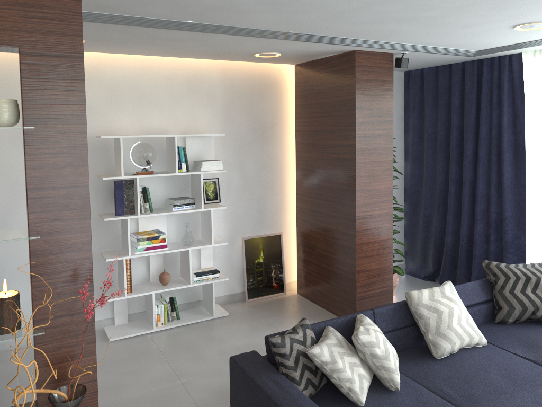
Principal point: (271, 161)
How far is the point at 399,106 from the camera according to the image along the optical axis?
5.87 m

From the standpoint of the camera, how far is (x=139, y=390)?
336cm

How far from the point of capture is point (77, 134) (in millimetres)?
1447

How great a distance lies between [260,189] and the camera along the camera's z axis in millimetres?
5118

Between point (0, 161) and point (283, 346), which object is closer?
point (283, 346)

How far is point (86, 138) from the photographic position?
1.46m

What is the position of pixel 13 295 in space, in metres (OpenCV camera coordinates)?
(-0.78, 0.40, 1.41)

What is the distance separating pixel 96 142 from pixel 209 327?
2.02m

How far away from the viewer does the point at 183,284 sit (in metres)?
4.48

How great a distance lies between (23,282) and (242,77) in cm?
283

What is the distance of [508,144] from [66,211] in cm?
445

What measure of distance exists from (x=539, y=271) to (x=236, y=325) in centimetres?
266

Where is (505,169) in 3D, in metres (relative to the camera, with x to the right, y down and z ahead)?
(2.36, 0.08, 4.72)

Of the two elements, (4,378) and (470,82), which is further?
(470,82)

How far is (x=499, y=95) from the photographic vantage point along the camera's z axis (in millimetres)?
4799

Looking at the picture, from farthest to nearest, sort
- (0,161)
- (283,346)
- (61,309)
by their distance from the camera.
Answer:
(0,161) > (283,346) > (61,309)

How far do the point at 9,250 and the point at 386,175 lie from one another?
3.41 m

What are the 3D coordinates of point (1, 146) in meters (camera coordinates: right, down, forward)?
(-2.26, -0.13, 3.92)

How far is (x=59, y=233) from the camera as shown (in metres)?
1.44

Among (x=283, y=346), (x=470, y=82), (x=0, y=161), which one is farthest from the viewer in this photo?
(x=470, y=82)

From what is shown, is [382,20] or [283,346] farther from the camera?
[382,20]

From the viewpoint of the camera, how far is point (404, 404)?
260 centimetres

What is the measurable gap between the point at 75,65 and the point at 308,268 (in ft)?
13.2
